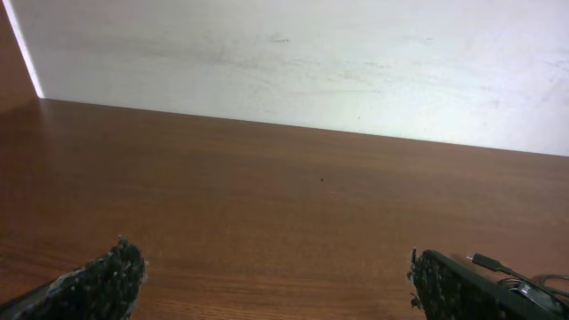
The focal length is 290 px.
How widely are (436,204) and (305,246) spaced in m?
0.223

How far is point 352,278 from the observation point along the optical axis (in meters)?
0.297

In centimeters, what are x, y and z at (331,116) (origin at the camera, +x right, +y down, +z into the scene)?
(9.8, -9.5, 61.7)

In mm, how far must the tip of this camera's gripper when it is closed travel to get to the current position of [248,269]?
217

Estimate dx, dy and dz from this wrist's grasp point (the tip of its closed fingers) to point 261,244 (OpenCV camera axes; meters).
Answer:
(-0.025, 0.062, 0.231)

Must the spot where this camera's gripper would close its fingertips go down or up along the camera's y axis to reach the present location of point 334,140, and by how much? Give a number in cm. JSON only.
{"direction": "up", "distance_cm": 7.3}

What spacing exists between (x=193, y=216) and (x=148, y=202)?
0.065m

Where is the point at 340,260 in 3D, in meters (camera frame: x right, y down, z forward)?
(0.061, 0.110, 0.318)

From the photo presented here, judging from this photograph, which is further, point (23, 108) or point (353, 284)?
point (23, 108)

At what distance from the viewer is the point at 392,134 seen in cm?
62.8

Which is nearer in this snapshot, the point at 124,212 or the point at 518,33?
the point at 124,212

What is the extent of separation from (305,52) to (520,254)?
0.458 m

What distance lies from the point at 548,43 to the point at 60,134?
2.898 ft

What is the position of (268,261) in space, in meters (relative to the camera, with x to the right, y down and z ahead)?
(-0.018, 0.107, 0.306)

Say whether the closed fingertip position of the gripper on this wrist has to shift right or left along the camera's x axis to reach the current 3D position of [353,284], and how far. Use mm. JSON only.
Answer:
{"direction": "right", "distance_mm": 70}

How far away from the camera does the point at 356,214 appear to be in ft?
1.270

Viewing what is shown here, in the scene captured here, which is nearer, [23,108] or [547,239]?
[547,239]

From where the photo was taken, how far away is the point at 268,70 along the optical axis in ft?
1.895

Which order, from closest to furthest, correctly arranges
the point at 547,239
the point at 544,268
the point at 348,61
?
1. the point at 544,268
2. the point at 547,239
3. the point at 348,61

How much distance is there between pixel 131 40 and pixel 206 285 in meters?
0.515

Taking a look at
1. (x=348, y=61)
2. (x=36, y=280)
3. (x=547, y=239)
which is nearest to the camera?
(x=36, y=280)

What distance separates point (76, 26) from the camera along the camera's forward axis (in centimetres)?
55.9

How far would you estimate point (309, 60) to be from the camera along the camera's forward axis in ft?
1.846

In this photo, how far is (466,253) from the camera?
1.126ft

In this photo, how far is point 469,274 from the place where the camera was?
0.076 metres

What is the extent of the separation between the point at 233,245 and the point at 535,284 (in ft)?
1.035

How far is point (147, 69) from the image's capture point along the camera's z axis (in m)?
0.592
